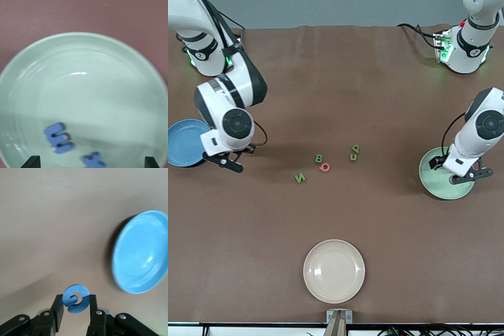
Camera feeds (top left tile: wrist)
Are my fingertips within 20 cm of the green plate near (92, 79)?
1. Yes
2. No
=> 1
